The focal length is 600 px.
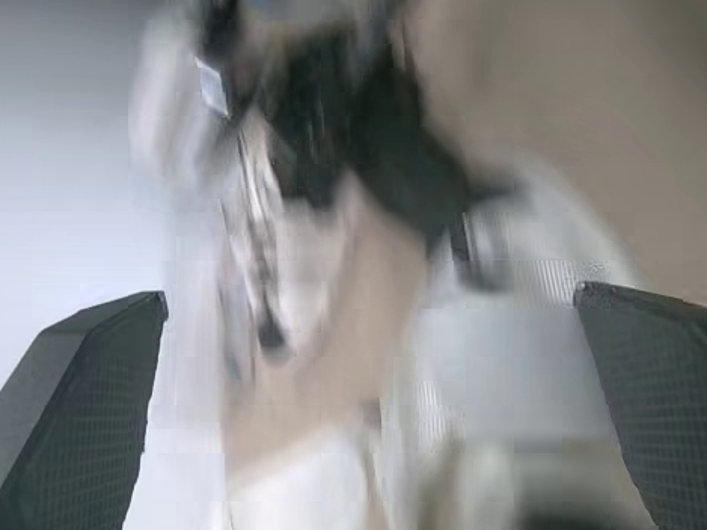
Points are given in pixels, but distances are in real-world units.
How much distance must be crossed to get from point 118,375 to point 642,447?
7.4 centimetres

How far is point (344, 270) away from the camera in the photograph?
0.43m

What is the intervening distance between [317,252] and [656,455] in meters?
0.34

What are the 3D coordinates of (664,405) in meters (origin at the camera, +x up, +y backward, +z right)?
(-0.019, -0.080, 0.041)

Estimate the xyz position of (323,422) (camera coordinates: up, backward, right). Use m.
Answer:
(-0.125, -0.469, -0.024)

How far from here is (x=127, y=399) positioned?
0.264 feet

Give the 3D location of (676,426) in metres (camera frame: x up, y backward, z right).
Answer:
(-0.021, -0.077, 0.041)

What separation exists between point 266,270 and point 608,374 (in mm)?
342

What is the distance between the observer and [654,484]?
83 mm

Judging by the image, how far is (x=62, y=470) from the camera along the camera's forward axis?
0.203 ft

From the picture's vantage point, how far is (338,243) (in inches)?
16.40

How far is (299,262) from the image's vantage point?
0.42 m

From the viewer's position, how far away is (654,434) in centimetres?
8.2

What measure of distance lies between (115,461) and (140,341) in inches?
0.74

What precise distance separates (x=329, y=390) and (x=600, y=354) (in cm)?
38.2

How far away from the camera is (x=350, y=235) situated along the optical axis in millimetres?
416

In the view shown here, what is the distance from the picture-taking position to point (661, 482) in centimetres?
8.1
